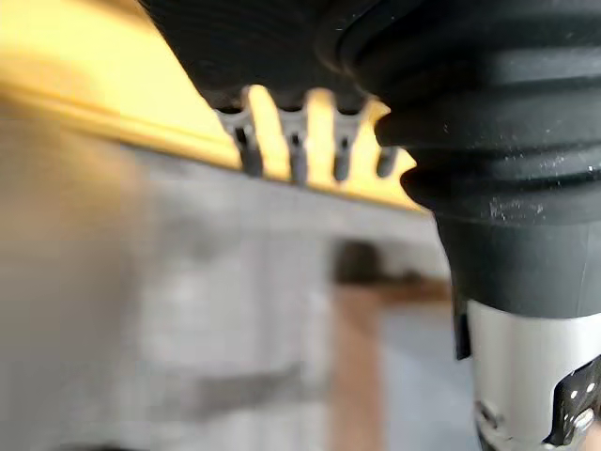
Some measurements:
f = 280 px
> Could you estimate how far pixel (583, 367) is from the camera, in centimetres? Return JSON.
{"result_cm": 11.6}
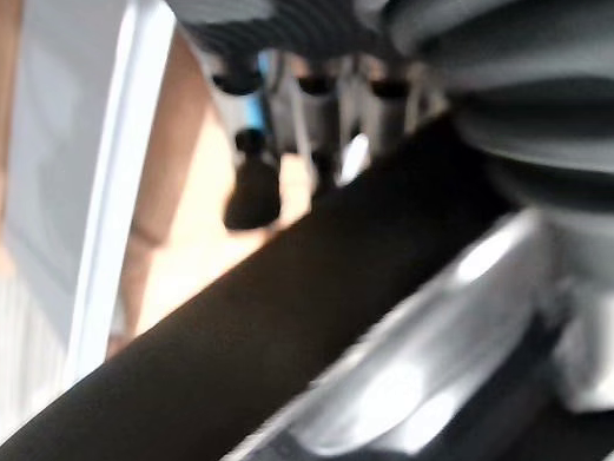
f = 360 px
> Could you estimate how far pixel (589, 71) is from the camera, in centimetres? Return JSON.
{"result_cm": 4.7}
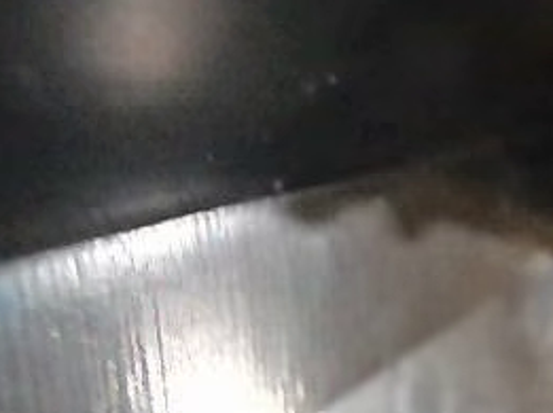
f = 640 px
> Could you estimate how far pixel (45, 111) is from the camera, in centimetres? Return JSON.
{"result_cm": 6.5}
